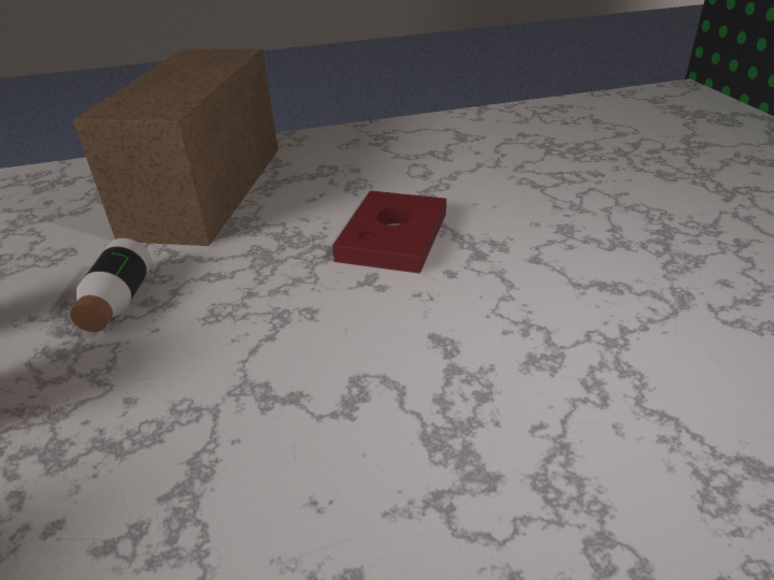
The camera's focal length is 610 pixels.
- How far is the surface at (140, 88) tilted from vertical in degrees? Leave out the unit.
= 90
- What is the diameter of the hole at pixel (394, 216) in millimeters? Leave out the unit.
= 37
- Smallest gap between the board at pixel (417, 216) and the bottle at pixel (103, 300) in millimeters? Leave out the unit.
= 174
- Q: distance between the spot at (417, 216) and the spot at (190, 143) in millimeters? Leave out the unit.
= 235
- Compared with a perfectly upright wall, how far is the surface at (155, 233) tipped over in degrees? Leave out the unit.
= 0
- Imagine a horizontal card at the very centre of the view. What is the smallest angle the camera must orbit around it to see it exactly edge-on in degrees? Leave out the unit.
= 36
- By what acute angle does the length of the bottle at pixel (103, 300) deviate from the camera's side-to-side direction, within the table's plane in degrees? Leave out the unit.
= 89
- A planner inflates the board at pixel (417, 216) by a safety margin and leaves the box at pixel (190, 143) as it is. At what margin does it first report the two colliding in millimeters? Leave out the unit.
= 139
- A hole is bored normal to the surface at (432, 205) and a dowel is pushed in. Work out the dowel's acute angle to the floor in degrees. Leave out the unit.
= 90
